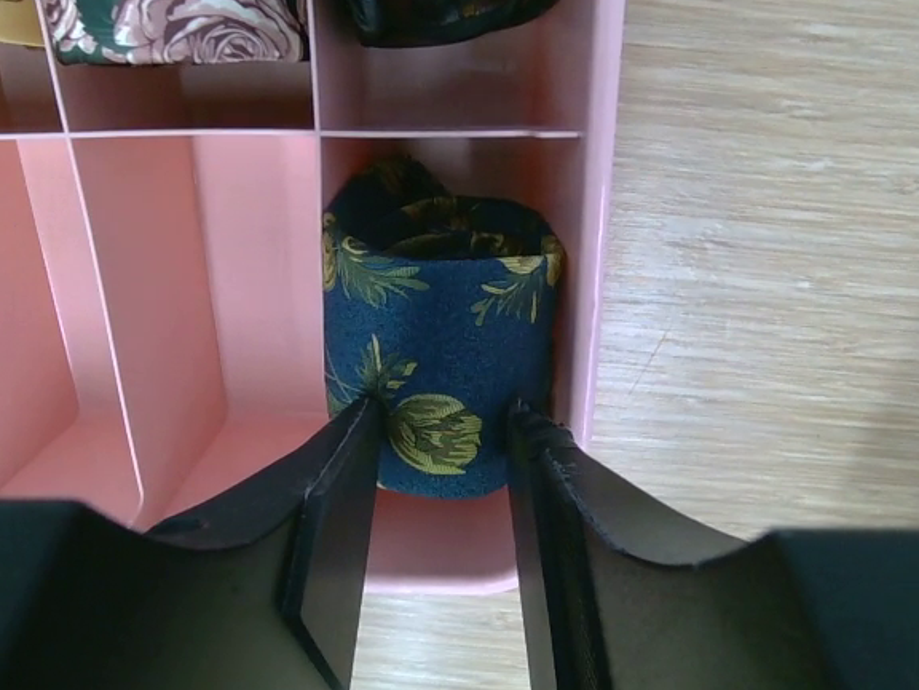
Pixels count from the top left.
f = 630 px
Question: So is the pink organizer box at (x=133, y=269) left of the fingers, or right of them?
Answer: Left.

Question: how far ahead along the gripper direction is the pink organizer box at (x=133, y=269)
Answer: 0.049m.

